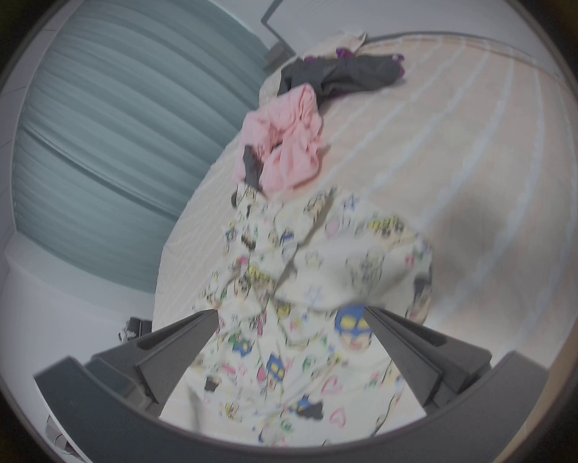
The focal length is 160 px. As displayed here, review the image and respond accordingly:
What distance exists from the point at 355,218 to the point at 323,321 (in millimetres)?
131

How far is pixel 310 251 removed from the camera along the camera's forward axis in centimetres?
22.0

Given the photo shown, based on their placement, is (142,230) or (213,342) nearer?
(213,342)

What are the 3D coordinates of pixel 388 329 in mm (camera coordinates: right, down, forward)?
(48, 47, 62)

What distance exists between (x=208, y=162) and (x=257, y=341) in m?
1.483

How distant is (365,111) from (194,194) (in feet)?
3.815

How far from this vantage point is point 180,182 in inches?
49.80

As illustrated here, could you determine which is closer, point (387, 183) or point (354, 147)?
point (387, 183)

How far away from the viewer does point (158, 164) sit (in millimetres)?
1083

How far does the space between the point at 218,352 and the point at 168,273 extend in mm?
766

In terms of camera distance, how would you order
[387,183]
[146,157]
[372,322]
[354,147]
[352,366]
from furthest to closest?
[146,157] → [354,147] → [387,183] → [352,366] → [372,322]

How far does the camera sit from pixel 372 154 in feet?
0.699

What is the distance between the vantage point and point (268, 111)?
34.6 cm

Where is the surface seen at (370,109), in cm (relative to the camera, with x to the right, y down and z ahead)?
(16.4, -24.4, 25.2)

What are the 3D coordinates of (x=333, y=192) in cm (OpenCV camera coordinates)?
(6.7, -5.9, 23.5)

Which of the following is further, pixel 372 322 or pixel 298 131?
pixel 298 131

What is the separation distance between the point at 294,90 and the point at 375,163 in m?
0.289

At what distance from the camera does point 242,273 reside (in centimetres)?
28.1

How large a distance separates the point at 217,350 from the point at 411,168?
45.1 cm

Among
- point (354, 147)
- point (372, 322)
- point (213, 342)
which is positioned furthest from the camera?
point (213, 342)

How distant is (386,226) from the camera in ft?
0.543

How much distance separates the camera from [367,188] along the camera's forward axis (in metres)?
0.200

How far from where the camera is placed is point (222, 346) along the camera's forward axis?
25.9 cm
